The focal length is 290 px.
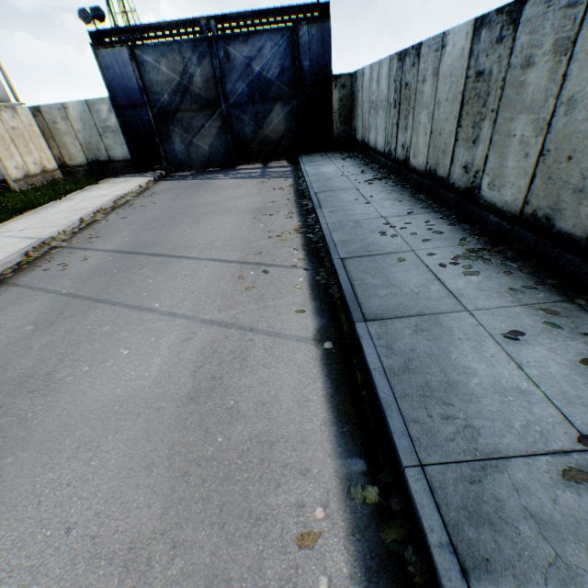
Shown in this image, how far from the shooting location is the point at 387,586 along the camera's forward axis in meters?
1.91

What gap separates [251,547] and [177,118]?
59.6 feet

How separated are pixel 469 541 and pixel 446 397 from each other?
114 cm

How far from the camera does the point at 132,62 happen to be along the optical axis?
14.0 meters

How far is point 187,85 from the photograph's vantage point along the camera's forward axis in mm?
14617

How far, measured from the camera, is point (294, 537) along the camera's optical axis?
7.15 ft

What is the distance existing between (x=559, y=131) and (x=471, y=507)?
15.5 feet

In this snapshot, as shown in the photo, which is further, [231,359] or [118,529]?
[231,359]

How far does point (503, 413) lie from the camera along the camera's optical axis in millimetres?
2609

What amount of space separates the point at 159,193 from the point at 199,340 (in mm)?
10740

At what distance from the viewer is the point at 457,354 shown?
3238 millimetres

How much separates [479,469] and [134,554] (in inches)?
105

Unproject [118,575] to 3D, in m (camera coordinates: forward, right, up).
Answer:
(2.09, -1.25, -2.01)

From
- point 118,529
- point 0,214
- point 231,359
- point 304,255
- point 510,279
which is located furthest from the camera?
point 0,214

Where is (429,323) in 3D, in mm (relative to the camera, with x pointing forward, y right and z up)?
(3695, 1703, -375)

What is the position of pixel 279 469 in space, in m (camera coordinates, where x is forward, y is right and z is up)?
(2.60, -0.13, -1.55)

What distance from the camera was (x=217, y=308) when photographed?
4.82 m

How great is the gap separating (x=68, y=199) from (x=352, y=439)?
1488 centimetres

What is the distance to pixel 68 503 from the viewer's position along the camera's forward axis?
2.53m

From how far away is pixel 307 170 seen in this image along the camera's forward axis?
12602mm

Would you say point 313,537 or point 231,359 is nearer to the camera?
point 313,537

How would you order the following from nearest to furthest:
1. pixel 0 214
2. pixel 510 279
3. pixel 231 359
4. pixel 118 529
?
pixel 118 529 → pixel 231 359 → pixel 510 279 → pixel 0 214
